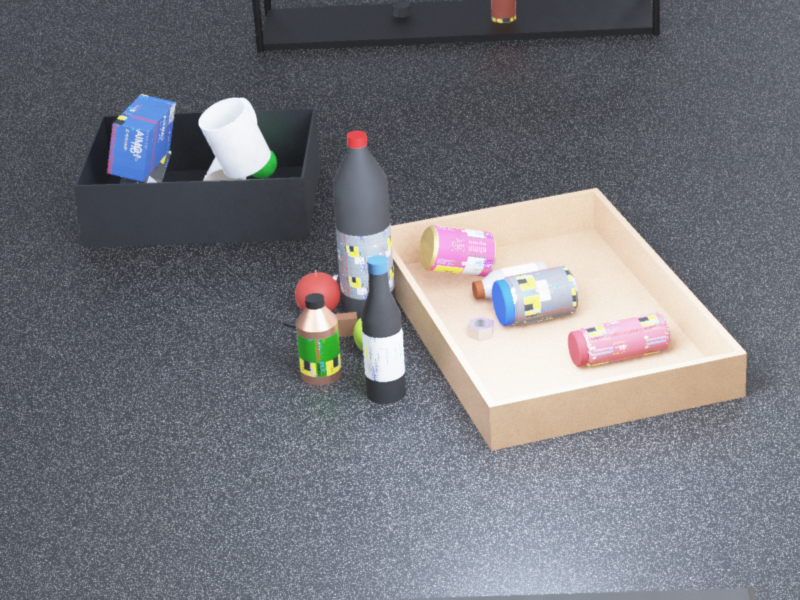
Check whether the distance from the camera to the spot at (521,550) is below 2 m.
[A] No
[B] Yes
[A]
Check: the jar at (535,296) nearer than 1 m to camera?
[A] Yes
[B] No
[B]
Distance, the bottle at (360,221) to the mug at (235,137)?
[A] 0.4 m
[B] 0.7 m
[A]
Estimate how far from the lens the spot at (293,105) is.
[A] 1.9 m
[B] 8.7 m
[C] 4.1 m
[C]
Say the depth of the can at (457,251).
[A] 3.2 m
[B] 1.5 m
[C] 7.0 m
[D] 0.7 m
[A]
